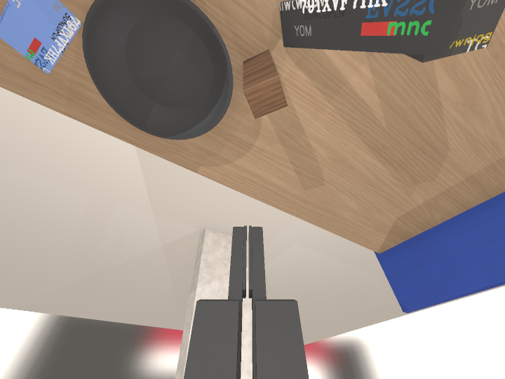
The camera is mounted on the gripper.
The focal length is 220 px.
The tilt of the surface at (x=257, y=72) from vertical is 0°.
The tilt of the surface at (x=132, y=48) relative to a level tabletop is 0°.
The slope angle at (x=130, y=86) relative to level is 39°.
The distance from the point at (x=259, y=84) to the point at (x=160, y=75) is 15 centimetres.
